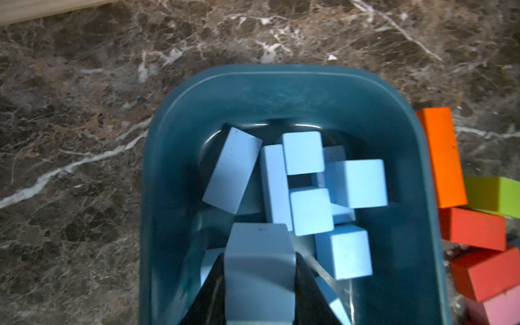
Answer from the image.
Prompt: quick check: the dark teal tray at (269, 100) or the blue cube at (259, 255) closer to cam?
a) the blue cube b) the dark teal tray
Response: a

